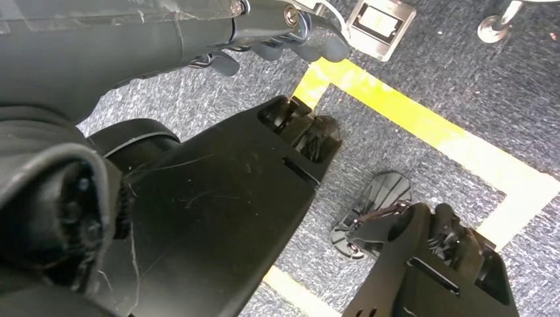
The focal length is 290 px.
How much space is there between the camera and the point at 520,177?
0.657 metres

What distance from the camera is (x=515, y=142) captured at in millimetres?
653

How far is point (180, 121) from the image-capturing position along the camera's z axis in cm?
78.5

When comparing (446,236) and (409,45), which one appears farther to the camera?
(409,45)

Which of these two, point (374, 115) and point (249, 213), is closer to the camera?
point (249, 213)

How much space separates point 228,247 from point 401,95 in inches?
26.05

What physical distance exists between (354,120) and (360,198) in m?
0.196

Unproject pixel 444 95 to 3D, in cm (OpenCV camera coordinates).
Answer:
(38.7, -14.4, 67.2)

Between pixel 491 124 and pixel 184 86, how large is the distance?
2.541 ft

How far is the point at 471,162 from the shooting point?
671 mm

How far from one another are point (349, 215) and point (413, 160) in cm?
20.6

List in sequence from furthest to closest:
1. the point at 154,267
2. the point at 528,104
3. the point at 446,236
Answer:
the point at 528,104, the point at 446,236, the point at 154,267

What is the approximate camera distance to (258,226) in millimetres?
153

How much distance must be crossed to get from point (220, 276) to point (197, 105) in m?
0.704

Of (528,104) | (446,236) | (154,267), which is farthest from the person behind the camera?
(528,104)

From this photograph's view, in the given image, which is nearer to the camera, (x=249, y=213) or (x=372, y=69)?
(x=249, y=213)

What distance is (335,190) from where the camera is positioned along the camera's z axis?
73.1 centimetres

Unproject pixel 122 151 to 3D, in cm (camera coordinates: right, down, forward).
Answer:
(-8.4, -0.2, 15.1)

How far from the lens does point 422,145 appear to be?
2.252 feet

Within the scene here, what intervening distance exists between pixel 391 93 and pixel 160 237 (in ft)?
2.215

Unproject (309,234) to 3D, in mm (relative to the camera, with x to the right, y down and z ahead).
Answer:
(75, 208, 756)

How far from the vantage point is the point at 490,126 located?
0.660 metres

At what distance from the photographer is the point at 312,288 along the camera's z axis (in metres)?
0.775
